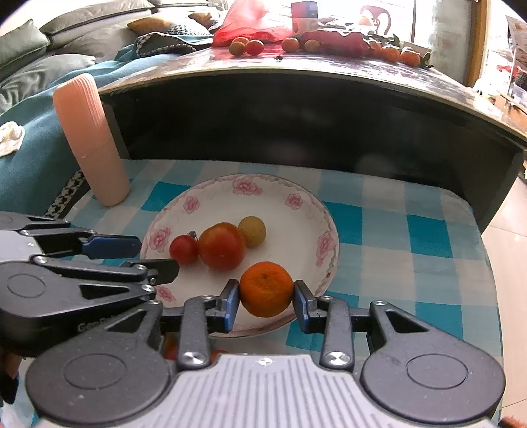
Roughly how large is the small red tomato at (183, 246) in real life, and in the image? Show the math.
Physical size ≈ 2.9 cm
Edges: (183, 234), (183, 265)
Apparent size = 265 - 234 = 31 px
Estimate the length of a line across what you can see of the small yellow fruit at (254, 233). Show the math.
Physical size ≈ 2.9 cm
Edges: (246, 217), (260, 244)
Apparent size = sqrt((260 - 246)^2 + (244 - 217)^2) = 30 px
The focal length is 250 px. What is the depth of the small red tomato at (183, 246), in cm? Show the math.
Distance = focal length * physical size / apparent size = 250 * 2.9 / 31 = 23.4 cm
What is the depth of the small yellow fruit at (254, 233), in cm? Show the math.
Distance = focal length * physical size / apparent size = 250 * 2.9 / 30 = 24.2 cm
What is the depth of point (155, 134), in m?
0.334
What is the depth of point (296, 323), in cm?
19.5
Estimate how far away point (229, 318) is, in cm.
9.9
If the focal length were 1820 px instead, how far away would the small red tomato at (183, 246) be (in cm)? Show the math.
Distance = focal length * physical size / apparent size = 1820 * 2.9 / 31 = 170.3 cm
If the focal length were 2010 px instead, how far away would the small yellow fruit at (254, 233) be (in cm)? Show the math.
Distance = focal length * physical size / apparent size = 2010 * 2.9 / 30 = 194.3 cm
